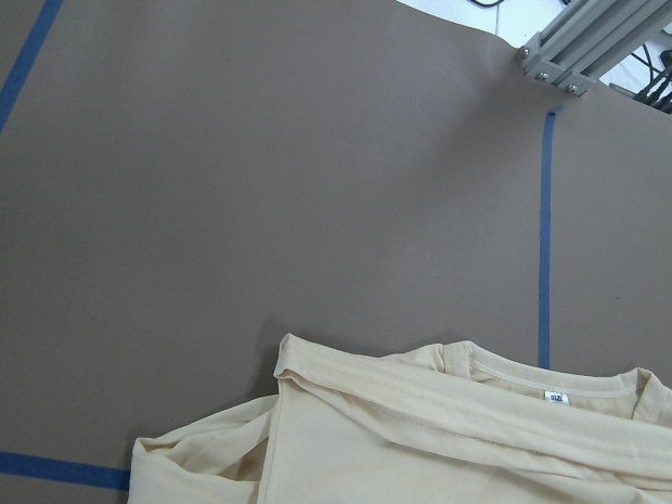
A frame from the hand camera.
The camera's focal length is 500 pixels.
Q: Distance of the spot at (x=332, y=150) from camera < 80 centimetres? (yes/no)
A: Yes.
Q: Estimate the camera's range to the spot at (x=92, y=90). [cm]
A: Approx. 32.9 centimetres.
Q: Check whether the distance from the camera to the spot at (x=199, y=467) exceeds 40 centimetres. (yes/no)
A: No.
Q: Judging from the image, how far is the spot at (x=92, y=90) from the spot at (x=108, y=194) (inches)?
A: Approx. 2.9 inches.
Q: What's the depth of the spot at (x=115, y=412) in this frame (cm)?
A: Approx. 27.8 centimetres.
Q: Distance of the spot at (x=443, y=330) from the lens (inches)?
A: Approx. 14.0 inches.
